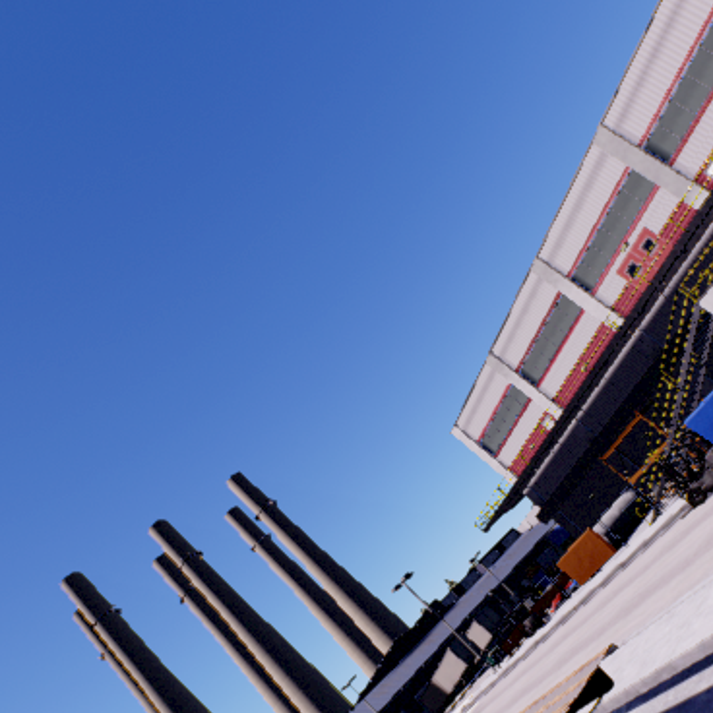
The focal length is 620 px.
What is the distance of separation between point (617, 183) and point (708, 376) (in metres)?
11.7

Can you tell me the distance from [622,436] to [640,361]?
4.63 m

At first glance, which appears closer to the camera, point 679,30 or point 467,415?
point 679,30

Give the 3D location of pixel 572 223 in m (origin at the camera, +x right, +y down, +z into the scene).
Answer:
(12.56, -7.32, 36.03)

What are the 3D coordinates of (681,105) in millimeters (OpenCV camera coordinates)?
(15534, -11606, 30207)

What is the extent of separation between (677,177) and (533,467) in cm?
2184

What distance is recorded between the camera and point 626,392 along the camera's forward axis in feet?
122

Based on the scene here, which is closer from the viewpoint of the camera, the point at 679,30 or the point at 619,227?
the point at 679,30

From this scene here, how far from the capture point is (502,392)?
44.3m

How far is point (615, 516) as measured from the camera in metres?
36.5

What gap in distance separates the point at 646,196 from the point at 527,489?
2266 centimetres

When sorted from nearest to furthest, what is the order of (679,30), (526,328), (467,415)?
(679,30)
(526,328)
(467,415)

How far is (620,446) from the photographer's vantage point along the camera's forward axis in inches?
1523

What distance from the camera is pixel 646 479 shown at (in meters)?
37.9

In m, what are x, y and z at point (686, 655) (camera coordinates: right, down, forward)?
(5.76, 5.18, 9.58)

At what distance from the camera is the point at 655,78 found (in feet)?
100

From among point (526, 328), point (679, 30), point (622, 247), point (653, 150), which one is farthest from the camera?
point (526, 328)

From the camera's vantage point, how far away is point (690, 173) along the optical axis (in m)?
30.7

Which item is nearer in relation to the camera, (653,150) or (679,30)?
(679,30)

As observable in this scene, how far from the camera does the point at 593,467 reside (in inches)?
1607

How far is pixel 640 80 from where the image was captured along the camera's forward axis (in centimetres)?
3108

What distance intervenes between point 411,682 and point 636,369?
56346 millimetres

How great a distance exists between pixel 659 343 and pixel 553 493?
13.6 m
